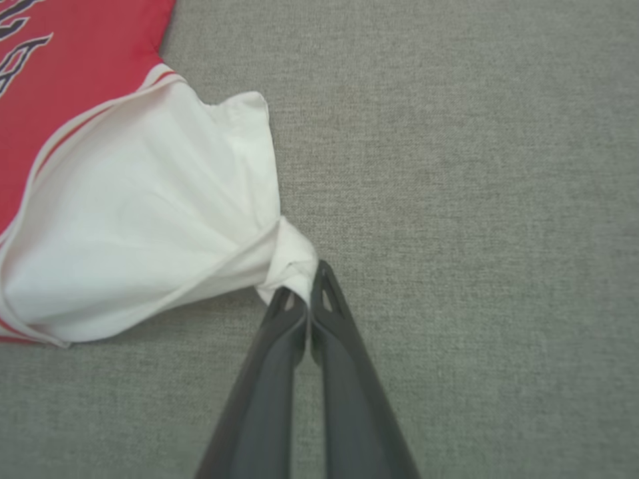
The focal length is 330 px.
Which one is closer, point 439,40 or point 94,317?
point 94,317

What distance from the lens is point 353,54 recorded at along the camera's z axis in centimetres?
16.7

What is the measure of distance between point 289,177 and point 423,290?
7.0cm

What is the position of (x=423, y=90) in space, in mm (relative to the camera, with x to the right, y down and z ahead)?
(49, -70, 157)

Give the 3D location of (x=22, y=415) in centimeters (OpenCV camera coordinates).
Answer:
(-11.3, 6.7, 11.3)

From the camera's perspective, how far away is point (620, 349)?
0.12m

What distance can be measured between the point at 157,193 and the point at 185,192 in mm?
11

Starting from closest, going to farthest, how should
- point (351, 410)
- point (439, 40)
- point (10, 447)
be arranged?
point (351, 410)
point (10, 447)
point (439, 40)

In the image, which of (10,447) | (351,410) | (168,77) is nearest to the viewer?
(351,410)

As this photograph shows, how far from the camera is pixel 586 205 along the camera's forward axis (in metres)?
0.13

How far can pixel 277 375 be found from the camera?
6.6 cm

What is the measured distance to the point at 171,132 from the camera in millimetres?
133

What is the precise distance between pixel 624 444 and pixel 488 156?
0.362 ft

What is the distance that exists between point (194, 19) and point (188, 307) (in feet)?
0.55

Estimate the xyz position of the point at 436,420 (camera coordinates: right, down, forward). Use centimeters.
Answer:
(3.8, 5.9, 10.8)

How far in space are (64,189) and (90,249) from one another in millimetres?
31

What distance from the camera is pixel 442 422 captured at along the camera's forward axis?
0.11m

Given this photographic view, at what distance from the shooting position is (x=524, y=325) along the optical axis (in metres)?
0.12

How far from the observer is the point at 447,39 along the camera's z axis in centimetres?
17.0

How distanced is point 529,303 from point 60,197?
0.18 meters

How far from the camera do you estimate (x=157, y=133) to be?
132 millimetres

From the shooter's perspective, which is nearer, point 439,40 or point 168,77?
point 168,77
